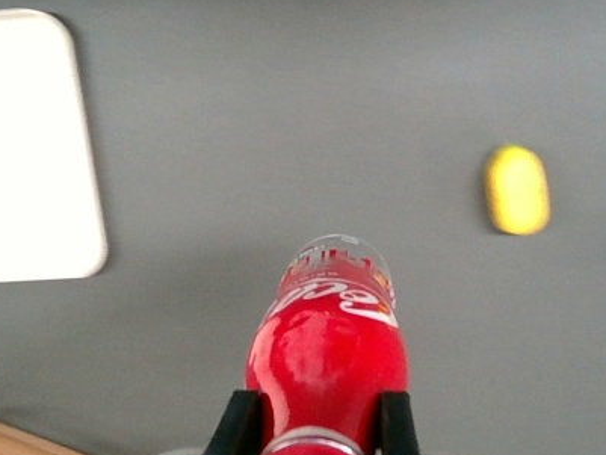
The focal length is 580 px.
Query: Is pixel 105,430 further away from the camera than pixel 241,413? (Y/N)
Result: Y
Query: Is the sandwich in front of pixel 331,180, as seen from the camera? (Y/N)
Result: No sandwich in view, so I can't say.
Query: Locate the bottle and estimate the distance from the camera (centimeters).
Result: 319,352, 14.5 centimetres
